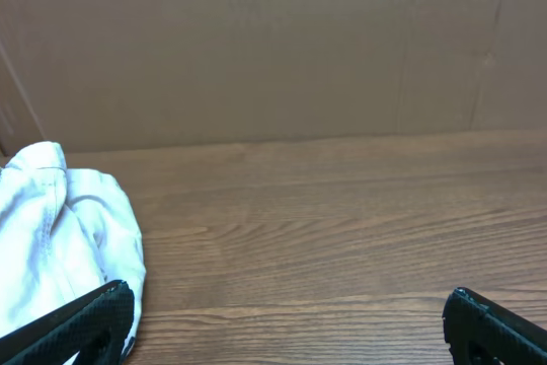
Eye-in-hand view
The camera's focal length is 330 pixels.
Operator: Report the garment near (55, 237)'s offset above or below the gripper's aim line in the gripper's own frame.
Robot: It's 9.8 cm down.
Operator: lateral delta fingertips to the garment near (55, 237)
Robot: Roughly 20.9 cm left.
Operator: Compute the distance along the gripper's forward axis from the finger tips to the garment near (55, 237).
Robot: 16.6 cm or so.
